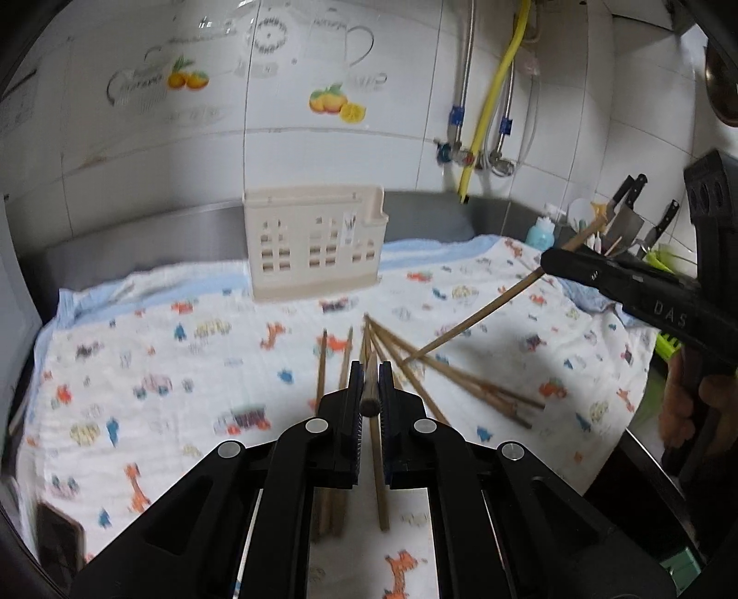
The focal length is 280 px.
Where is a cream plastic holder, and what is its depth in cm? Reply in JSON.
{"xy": [316, 240], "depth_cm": 35.0}
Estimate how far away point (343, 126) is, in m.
0.411
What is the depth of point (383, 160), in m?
0.480
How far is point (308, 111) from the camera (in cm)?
36.9
